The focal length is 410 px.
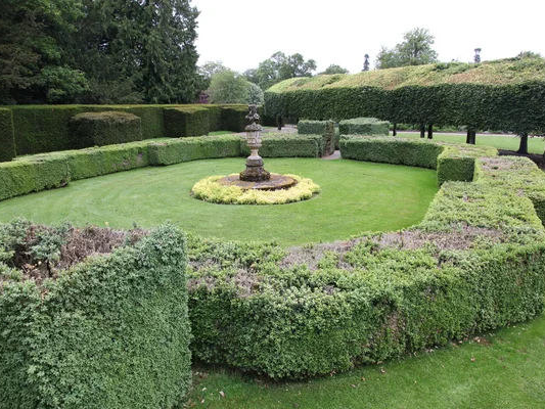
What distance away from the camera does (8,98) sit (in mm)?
20782

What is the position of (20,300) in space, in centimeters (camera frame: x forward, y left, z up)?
(255, 160, -61)

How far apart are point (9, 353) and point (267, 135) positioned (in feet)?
62.6

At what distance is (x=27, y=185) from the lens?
40.3 ft

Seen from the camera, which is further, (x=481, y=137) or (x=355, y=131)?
(x=481, y=137)

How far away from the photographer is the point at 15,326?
2515 millimetres

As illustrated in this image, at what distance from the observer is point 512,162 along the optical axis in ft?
38.2

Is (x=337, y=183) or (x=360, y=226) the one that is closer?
(x=360, y=226)

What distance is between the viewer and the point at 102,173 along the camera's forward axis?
15.7m

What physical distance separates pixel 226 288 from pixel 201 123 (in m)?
23.2

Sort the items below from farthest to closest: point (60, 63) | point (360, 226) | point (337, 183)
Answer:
point (60, 63)
point (337, 183)
point (360, 226)

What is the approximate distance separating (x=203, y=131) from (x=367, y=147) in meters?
11.5

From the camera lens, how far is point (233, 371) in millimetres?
4189

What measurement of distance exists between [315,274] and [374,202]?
286 inches

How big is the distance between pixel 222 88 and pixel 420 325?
51.8 metres

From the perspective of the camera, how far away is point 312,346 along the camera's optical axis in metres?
3.94

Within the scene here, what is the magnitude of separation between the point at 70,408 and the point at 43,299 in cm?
72

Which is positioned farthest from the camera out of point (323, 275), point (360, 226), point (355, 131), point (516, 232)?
point (355, 131)

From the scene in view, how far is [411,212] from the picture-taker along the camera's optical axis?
10.4 meters

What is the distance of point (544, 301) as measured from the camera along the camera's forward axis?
17.7ft

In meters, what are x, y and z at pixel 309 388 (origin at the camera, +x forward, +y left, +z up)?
(3.98, -0.36, -1.78)

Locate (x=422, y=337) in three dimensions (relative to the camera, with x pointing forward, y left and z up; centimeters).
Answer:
(449, -163, -145)

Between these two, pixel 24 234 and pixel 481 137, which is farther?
pixel 481 137
